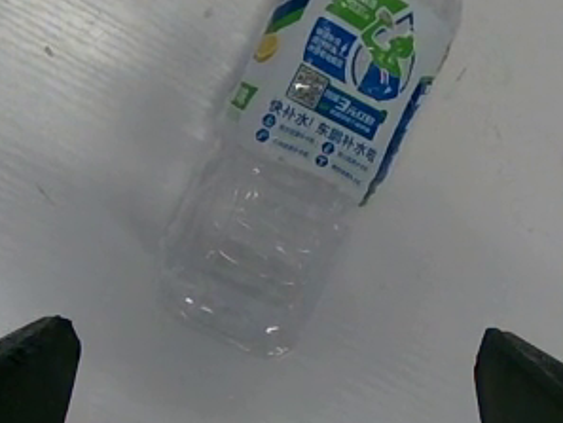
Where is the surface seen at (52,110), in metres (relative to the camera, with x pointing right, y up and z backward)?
(-0.091, 0.040, -0.301)

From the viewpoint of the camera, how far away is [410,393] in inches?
13.62

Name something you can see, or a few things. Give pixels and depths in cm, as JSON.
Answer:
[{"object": "labelled bottle", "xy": [323, 114], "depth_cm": 25.4}]

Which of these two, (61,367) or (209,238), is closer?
(61,367)

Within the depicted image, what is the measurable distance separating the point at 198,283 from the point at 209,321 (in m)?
0.015

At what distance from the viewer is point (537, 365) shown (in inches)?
4.60

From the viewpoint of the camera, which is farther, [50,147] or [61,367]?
[50,147]

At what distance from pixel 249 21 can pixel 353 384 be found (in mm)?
167

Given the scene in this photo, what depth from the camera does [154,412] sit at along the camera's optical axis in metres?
0.328

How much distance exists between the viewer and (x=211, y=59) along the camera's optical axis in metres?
0.308

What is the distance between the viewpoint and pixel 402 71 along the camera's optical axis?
257 mm

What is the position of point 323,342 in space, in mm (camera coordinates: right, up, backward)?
(19, -60, -335)

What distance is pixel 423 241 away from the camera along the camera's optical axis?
0.335 m

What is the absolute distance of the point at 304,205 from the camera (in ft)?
0.856

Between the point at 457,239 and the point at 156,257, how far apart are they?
0.443ft

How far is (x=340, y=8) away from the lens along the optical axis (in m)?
0.250

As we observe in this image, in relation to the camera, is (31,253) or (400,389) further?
(400,389)

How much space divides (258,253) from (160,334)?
0.277 ft
